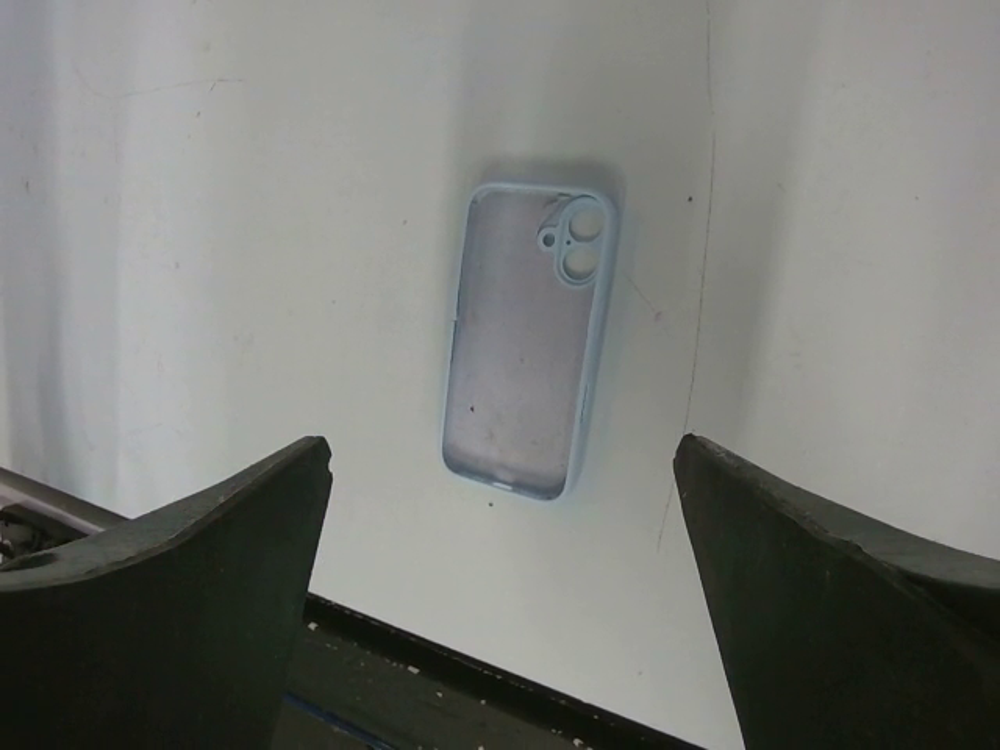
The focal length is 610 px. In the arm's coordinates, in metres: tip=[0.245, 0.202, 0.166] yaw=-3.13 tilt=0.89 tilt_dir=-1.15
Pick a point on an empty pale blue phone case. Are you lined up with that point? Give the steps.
Empty pale blue phone case: at (528, 360)
Going straight down, the gripper lands at: (648, 389)
Offset right in the image ≈ -0.059 m
Offset up in the image ≈ 0.013 m
Image right, in the arm's axes = (cos(yaw), sin(yaw)) = (cos(-3.13), sin(-3.13)) = (-1.000, -0.012)
Image up, in the arm's axes = (-sin(yaw), cos(yaw)) = (0.012, -1.000)
Move = offset right · image right + offset up · image up = -0.059 · (-1.000, -0.012) + 0.013 · (0.012, -1.000) = (0.059, -0.012) m
New position = tip + move = (0.245, 0.202) + (0.059, -0.012) = (0.304, 0.190) m
Length of the move = √(0.059² + (-0.012)²) = 0.060 m
Lined up (within 0.02 m)? 0.060 ≥ 0.02, so no
